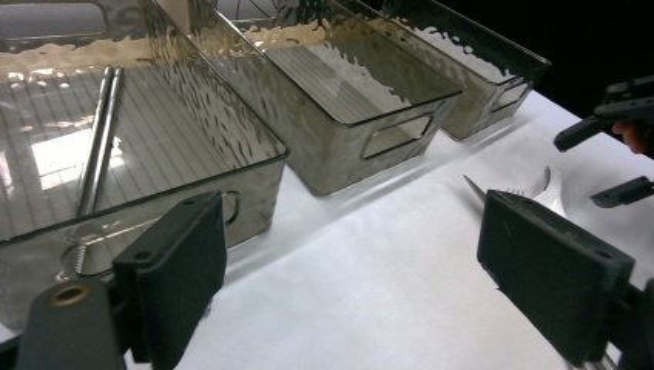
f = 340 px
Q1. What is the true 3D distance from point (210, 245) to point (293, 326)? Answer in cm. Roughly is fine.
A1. 14 cm.

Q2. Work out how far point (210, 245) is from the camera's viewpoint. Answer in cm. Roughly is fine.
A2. 9 cm.

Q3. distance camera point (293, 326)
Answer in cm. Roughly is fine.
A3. 20 cm.

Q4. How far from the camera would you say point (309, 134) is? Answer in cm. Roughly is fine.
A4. 25 cm.

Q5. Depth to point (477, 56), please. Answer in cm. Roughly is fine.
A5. 48 cm.

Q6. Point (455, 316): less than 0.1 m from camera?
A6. No.

